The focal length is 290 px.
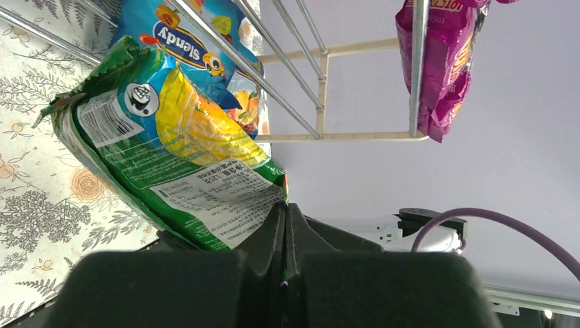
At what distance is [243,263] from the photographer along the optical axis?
0.118 ft

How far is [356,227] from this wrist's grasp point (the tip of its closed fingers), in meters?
0.386

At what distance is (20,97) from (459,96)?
465mm

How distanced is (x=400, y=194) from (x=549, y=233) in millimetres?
331

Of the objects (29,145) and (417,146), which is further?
(417,146)

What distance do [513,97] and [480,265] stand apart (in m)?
0.416

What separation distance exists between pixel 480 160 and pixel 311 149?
16.31 inches

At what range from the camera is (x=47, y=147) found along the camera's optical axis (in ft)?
0.982

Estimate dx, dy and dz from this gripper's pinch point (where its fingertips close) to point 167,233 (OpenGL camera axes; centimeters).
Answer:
(-6.4, -1.6, -0.6)

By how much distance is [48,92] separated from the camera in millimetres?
298

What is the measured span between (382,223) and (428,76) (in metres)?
0.292

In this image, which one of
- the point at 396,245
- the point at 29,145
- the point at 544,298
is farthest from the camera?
the point at 544,298

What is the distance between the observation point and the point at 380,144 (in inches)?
29.86

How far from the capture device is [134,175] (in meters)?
0.129

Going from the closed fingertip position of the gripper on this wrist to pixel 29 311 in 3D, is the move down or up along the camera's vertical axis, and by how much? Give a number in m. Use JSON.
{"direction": "down", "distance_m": 0.123}

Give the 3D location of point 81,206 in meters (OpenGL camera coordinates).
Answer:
(-0.239, -0.045, -0.332)

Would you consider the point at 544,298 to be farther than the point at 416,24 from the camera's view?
Yes

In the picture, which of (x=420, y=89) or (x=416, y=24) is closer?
(x=416, y=24)

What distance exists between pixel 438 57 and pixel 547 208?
633 mm

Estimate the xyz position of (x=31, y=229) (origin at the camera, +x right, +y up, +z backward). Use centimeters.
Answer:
(-25.7, -6.1, -28.7)

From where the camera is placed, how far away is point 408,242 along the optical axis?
440 millimetres

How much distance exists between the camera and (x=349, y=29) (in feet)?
2.372

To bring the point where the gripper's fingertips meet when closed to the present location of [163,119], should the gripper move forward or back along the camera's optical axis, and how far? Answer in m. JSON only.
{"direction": "back", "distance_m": 0.036}

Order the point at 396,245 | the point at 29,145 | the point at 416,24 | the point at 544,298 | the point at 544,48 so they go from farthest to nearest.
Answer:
the point at 544,298 > the point at 544,48 > the point at 396,245 > the point at 29,145 > the point at 416,24

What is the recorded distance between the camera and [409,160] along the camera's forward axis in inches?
29.04

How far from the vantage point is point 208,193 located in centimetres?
13.5

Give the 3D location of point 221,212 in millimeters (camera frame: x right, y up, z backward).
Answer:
(-34, -22, -143)
